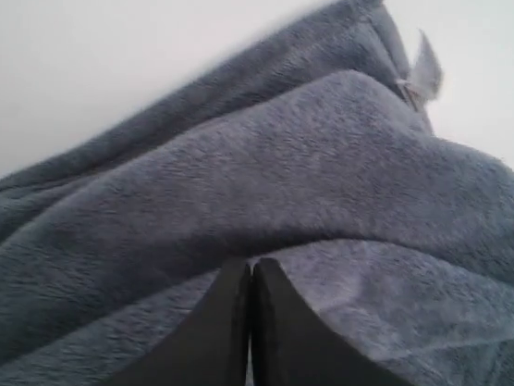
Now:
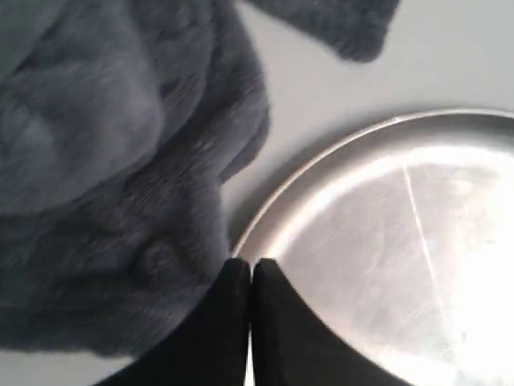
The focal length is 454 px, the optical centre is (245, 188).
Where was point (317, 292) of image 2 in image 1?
out of view
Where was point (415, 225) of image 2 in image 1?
out of view
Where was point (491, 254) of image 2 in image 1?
out of view
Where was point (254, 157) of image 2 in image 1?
out of view
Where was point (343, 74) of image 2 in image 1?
out of view
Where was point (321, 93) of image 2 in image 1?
out of view
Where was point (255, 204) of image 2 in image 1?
out of view
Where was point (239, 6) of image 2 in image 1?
hidden
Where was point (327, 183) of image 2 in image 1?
out of view
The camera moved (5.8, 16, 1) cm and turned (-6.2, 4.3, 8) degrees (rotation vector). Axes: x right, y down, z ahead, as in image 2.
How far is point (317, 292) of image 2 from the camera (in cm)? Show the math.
In image 1: out of view, so can't triangulate
Estimated depth ~ 23.4 cm
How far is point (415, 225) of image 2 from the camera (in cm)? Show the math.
In image 1: out of view, so can't triangulate
Estimated depth ~ 23.7 cm
